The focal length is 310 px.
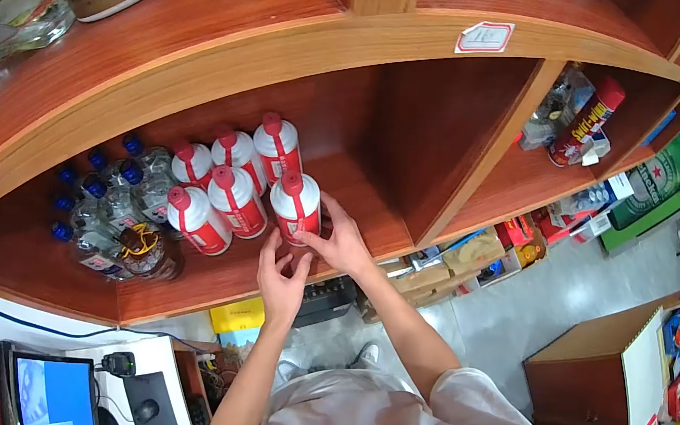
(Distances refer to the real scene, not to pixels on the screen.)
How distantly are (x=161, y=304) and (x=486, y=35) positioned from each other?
0.63 metres

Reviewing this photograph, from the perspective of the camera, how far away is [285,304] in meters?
0.46

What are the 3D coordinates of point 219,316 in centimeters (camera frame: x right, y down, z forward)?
(-50.1, 43.5, 118.5)

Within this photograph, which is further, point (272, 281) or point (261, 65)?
point (272, 281)

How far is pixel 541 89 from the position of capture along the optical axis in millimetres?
213

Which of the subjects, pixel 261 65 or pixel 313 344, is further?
pixel 313 344

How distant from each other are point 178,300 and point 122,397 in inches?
18.56

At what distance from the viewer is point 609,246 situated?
1.67 metres

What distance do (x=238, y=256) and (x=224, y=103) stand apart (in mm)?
285

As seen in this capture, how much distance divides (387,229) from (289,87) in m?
0.32

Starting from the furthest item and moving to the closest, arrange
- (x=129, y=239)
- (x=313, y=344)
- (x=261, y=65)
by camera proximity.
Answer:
1. (x=313, y=344)
2. (x=129, y=239)
3. (x=261, y=65)

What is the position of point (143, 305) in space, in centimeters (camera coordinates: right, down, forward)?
(-38.4, 18.0, 50.5)

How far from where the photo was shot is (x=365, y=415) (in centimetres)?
34.3

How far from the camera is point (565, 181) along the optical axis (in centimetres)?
67.5

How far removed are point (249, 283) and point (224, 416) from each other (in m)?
0.26

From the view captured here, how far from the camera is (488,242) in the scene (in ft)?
2.96

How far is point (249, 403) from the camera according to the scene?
1.255 feet

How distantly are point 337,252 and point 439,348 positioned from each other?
215 mm

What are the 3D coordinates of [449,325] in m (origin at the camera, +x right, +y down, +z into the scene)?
(0.609, 0.611, 1.560)

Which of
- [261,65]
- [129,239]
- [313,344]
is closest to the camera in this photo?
[261,65]

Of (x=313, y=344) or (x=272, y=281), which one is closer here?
(x=272, y=281)

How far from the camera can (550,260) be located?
1619mm

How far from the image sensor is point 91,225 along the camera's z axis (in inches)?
16.82
